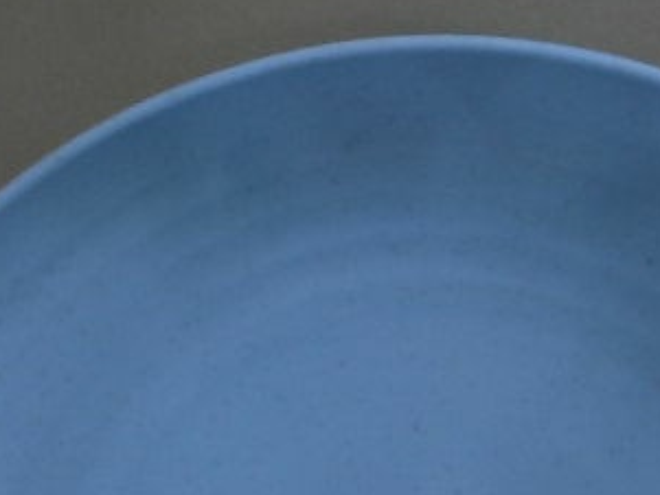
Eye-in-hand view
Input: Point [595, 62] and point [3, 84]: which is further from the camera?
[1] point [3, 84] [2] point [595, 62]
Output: 1
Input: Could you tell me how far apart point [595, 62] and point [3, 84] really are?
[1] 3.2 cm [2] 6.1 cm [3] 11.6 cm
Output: 3
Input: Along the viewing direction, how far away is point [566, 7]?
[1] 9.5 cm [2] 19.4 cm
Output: 2
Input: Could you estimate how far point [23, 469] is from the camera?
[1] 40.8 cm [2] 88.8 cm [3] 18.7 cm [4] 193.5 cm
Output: 3
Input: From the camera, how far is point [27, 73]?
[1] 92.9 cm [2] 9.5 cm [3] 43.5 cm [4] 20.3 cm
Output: 4
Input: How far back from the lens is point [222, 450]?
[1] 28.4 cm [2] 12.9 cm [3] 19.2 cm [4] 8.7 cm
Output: 3
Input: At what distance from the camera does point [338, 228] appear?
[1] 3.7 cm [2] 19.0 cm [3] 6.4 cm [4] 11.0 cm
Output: 2
